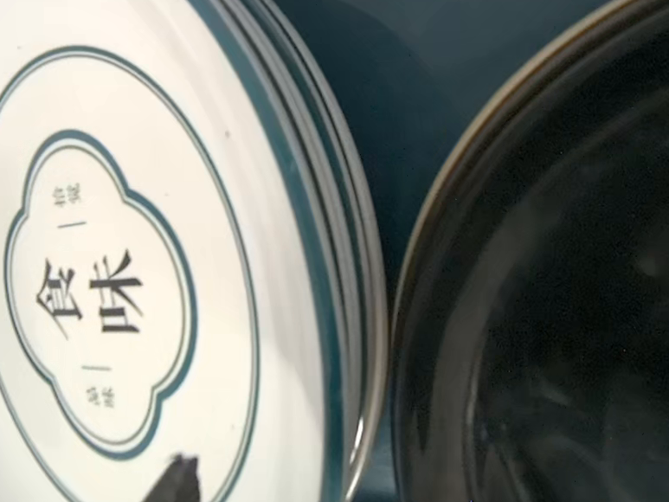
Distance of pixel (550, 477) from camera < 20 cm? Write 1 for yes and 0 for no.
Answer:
1
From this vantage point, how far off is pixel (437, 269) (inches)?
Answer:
Roughly 4 in from the viewpoint.
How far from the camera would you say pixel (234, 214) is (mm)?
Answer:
119 mm from the camera.
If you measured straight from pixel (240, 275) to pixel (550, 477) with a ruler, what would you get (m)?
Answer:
Approximately 0.07 m.
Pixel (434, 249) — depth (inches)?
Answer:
That's 4 in.
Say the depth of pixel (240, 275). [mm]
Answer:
About 122 mm.
